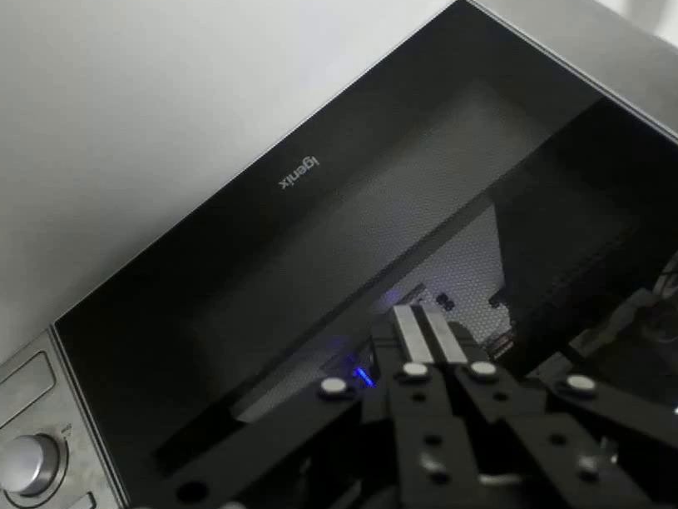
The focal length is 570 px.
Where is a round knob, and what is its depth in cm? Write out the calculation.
Pixel: (30, 452)
Edges: (21, 494), (34, 435)
Size in pixels = √((34 − 21)² + (494 − 435)²) = 60 px
Physical size ≈ 3.1 cm
Distance = focal length × physical size / size in pixels = 570 × 3.1 / 60 = 29.4 cm
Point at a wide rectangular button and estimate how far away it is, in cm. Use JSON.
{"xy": [81, 506], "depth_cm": 29.6}
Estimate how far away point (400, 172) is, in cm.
31.5
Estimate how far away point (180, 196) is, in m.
0.351
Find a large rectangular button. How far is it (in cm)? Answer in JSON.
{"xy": [11, 396], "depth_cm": 34.1}
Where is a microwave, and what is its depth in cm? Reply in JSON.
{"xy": [540, 184], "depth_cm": 28.5}
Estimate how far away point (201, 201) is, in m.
0.365
